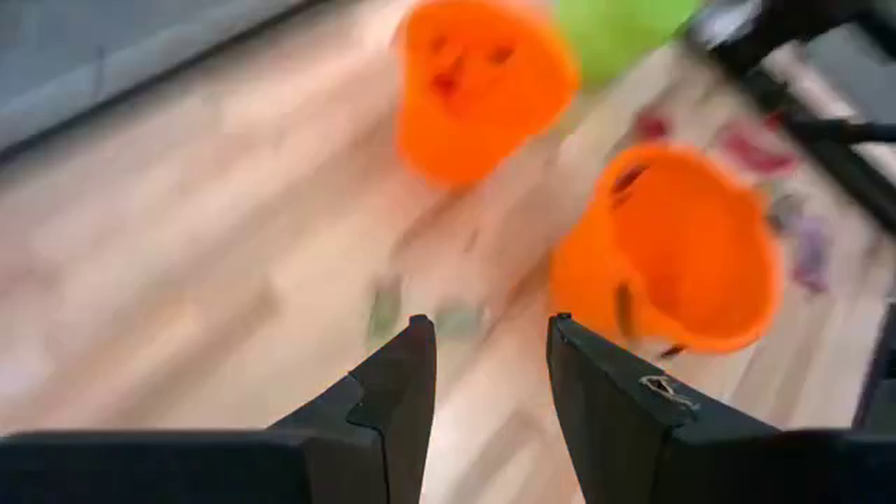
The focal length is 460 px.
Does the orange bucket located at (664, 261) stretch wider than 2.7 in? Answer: Yes
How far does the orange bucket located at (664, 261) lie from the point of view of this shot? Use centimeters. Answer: 43.0 cm.
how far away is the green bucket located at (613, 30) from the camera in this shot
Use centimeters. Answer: 47.3 cm.
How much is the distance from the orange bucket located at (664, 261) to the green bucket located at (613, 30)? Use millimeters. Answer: The distance is about 248 mm.
